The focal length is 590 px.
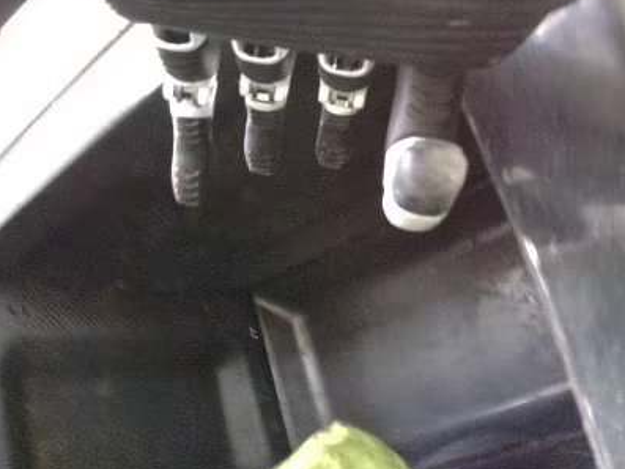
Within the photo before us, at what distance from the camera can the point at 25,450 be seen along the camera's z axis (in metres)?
0.280

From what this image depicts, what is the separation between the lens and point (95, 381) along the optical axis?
1.068 ft

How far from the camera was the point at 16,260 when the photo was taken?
11.87 inches

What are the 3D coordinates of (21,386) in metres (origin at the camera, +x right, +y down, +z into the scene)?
(-0.159, 0.085, 0.295)

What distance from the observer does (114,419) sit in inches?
12.73

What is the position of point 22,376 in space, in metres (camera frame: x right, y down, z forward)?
(-0.159, 0.080, 0.298)

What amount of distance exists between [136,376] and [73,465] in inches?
2.68

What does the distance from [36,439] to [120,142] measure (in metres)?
0.172

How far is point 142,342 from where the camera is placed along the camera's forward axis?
1.172 ft

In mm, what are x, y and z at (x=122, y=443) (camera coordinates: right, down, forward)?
(-109, 121, 319)

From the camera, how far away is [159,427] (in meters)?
0.340

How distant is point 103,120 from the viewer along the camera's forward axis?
9.10 inches

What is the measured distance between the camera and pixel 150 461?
0.326 m

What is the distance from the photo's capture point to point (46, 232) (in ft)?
0.935
